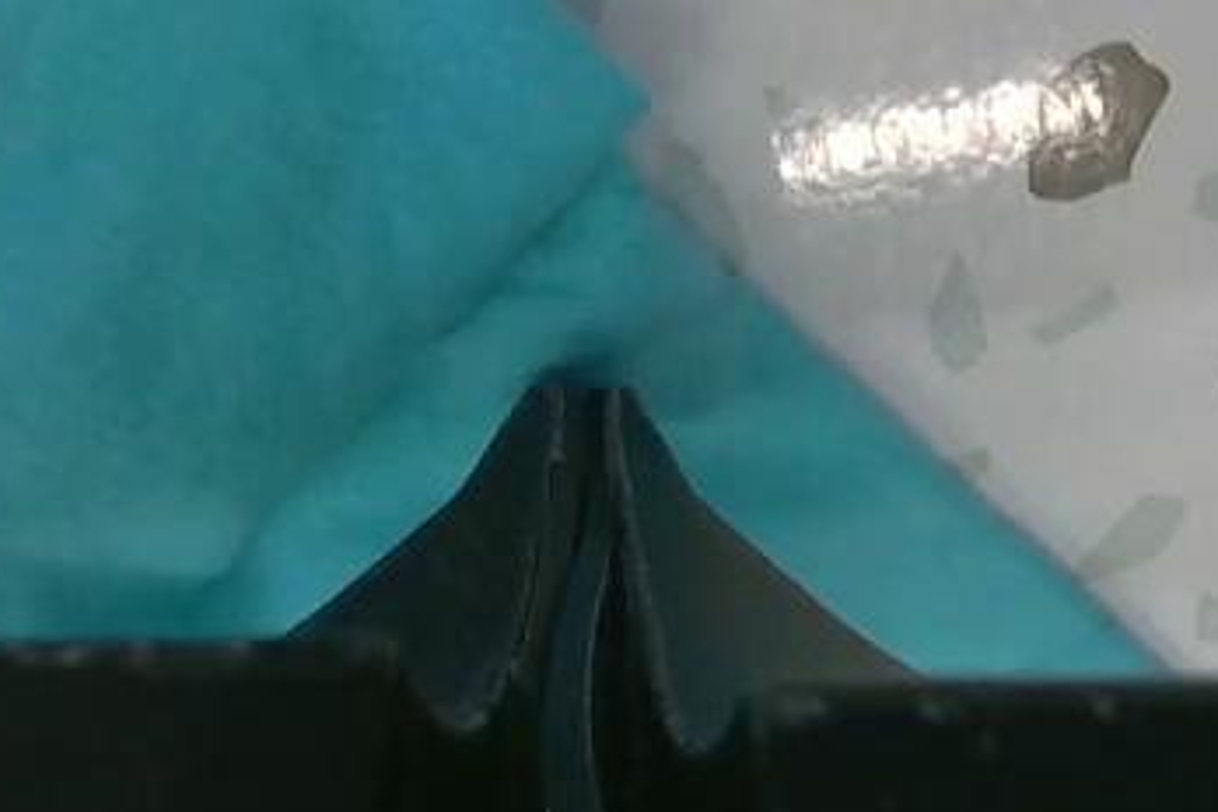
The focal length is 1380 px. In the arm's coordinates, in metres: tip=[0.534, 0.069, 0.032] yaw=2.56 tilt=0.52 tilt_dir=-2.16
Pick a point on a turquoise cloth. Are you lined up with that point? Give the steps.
Turquoise cloth: pixel (50, 187)
Going straight down, the gripper lands at: (583, 344)
Error right in the image ≈ -0.050 m
Error up in the image ≈ 0.028 m
Image right, in the arm's axes = (cos(yaw), sin(yaw)) = (cos(2.56), sin(2.56)) = (-0.836, 0.549)
Image up, in the arm's axes = (-sin(yaw), cos(yaw)) = (-0.549, -0.836)
Move = error right × image right + error up × image up = -0.050 × (-0.836, 0.549) + 0.028 × (-0.549, -0.836) = (0.026, -0.051) m
Goal = tip + move = (0.534, 0.069) + (0.026, -0.051) = (0.560, 0.018) m
Length of the move = √(0.026² + (-0.051)²) = 0.057 m
Lined up (within 0.02 m)? 0.057 ≥ 0.02, so no
